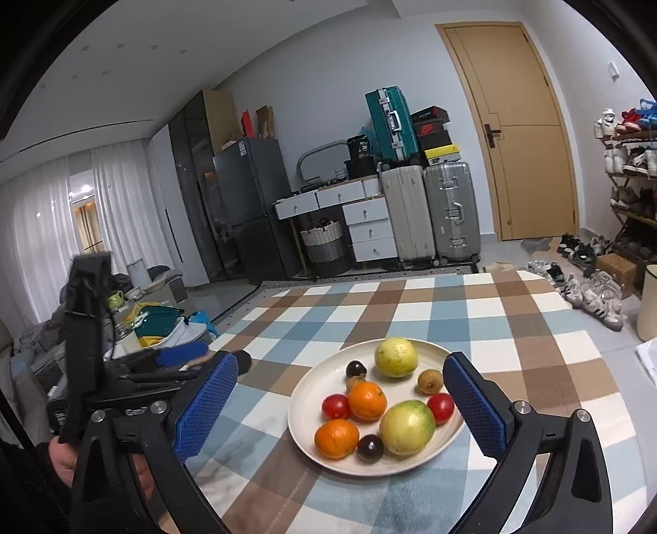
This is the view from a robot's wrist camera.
**how wide the yellow-green fruit at pixel <395, 356> is, in inches? Round it. Answer in a sentence.**
Side to side, the width of the yellow-green fruit at pixel <395, 356> is about 2 inches.

**Need depth of the yellow-green fruit at pixel <395, 356> from the camera. (Unit: inches) Round it. Answer in a sentence.**
Along the camera's viewing axis, the yellow-green fruit at pixel <395, 356> is 11 inches out.

**Tell me the distance from the camera to the white plate. (Unit: inches) Round it. Answer in a sentence.**
The white plate lies at roughly 10 inches from the camera.

**Please give distance of the yellow-green fruit at pixel <395, 356> from the white plate at pixel <296, 411>. (Unit: inches) Round it. Answer in a sentence.**
A string stretched from the yellow-green fruit at pixel <395, 356> to the white plate would measure 5 inches.

**Distance of the green-yellow fruit at pixel <407, 427> from the lens, in inches? Round it. Answer in a sentence.**
Along the camera's viewing axis, the green-yellow fruit at pixel <407, 427> is 7 inches out.

